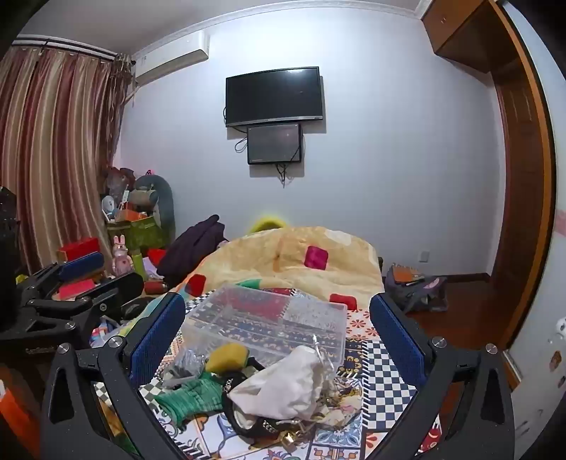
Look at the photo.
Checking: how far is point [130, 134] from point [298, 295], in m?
2.34 meters
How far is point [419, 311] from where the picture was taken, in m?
1.21 meters
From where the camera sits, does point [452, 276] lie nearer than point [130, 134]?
yes
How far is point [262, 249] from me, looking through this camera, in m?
0.87 meters
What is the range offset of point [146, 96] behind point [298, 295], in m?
1.03 meters
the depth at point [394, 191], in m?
1.44 meters
